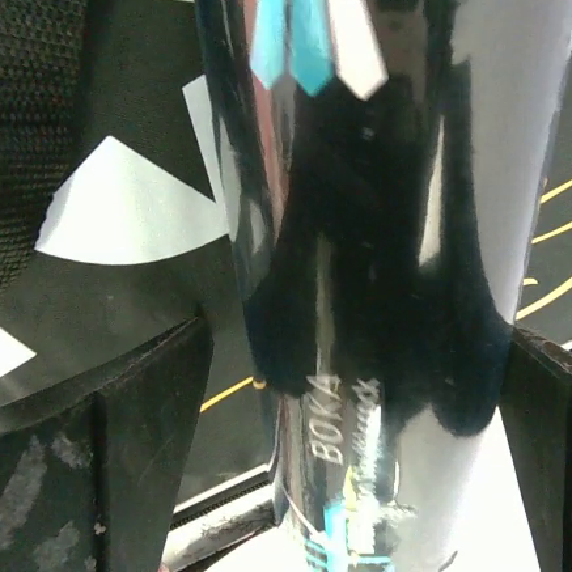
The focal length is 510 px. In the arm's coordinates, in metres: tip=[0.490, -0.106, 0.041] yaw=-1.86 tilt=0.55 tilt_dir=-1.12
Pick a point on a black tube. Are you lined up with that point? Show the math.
Black tube: pixel (388, 75)
Where the gripper would land: (344, 330)
Gap right in the picture ≈ -0.012 m, ignoring height (the point only appears right of the landing spot because of the viewpoint)
Gap up in the picture ≈ 0.079 m
Picture right, in the arm's axes = (cos(yaw), sin(yaw)) = (cos(-1.86), sin(-1.86)) = (-0.285, -0.958)
Picture up, in the arm's axes = (-sin(yaw), cos(yaw)) = (0.958, -0.285)
Move = gap right × picture right + gap up × picture up = -0.012 × (-0.285, -0.958) + 0.079 × (0.958, -0.285) = (0.079, -0.011) m
Target = tip + move = (0.490, -0.106) + (0.079, -0.011) = (0.569, -0.117) m
Distance to move = √(0.079² + (-0.011)²) = 0.080 m
Lined up (within 0.02 m)? 0.080 ≥ 0.02, so no
